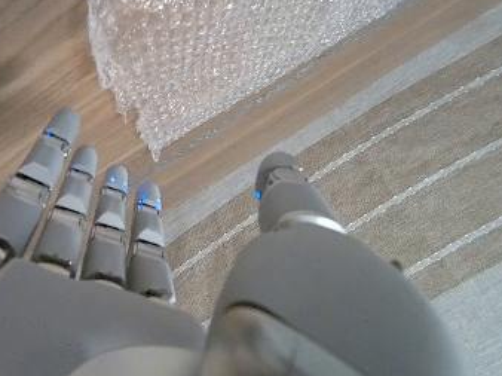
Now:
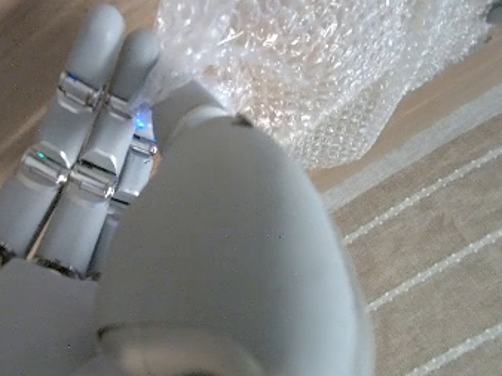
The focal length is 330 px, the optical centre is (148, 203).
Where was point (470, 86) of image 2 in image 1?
[405, 46]
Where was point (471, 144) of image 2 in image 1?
[402, 104]
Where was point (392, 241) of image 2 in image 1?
[329, 194]
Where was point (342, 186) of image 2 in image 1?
[288, 142]
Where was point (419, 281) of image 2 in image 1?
[350, 230]
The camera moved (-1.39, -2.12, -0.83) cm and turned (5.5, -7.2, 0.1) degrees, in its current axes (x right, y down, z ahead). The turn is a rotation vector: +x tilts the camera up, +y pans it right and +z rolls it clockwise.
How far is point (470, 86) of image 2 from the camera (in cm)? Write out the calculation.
In image 1: (405, 46)
Lens distortion: small, but non-square pixels can throw off triangulation
Estimated depth ≈ 52.7 cm
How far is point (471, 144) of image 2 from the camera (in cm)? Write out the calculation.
In image 1: (402, 104)
Lens distortion: small, but non-square pixels can throw off triangulation
Estimated depth ≈ 58.7 cm
